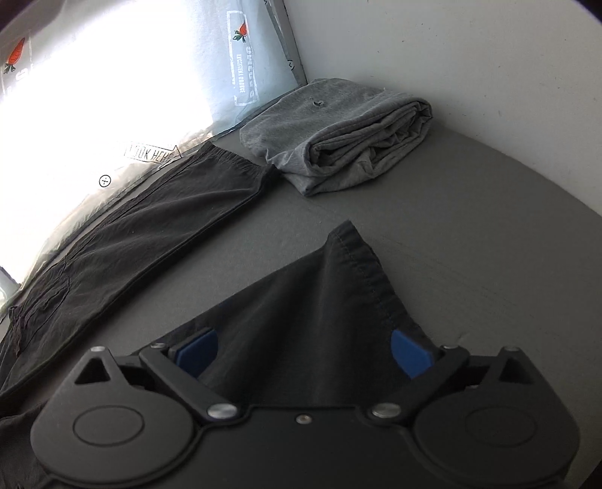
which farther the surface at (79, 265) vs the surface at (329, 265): the surface at (79, 265)
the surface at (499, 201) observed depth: 25.1 cm
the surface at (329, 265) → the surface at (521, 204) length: 22.9 cm
